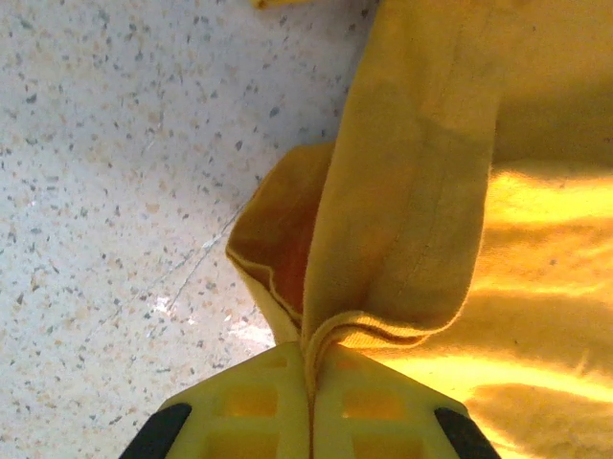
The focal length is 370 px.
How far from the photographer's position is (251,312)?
6.30 inches

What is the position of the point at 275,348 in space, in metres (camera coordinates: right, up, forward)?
(-0.007, -0.028, 0.086)

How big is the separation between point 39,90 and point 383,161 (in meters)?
0.130

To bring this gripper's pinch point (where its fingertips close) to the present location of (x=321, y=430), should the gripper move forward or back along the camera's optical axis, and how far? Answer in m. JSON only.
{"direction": "back", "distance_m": 0.036}

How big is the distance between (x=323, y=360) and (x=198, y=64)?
116 millimetres

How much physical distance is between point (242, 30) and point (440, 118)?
79 mm

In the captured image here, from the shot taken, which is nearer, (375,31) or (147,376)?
(375,31)

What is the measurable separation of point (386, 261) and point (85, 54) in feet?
0.434

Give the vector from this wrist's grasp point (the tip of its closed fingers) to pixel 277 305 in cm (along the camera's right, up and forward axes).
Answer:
(-1.1, 0.8, 3.2)

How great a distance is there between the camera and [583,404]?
0.163m

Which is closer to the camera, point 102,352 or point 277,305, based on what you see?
point 277,305

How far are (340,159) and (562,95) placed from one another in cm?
9.2

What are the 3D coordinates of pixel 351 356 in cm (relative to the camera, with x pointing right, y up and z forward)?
(1.0, -2.8, 8.2)

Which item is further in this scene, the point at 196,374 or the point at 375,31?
the point at 196,374

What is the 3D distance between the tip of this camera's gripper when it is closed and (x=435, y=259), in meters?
0.054

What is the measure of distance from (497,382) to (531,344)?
0.072 ft

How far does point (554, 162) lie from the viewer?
136mm

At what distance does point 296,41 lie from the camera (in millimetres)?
138

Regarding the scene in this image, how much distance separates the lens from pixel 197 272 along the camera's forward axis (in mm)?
156

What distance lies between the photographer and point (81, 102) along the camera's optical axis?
14.0 cm

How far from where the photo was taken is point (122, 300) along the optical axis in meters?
0.157

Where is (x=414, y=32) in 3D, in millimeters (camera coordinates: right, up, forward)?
(38, 70, 132)

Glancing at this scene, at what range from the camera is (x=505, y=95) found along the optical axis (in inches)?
5.44

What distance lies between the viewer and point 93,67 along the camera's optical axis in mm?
138

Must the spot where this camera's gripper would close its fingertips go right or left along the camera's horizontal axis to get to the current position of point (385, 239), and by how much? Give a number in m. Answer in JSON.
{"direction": "right", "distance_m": 0.024}
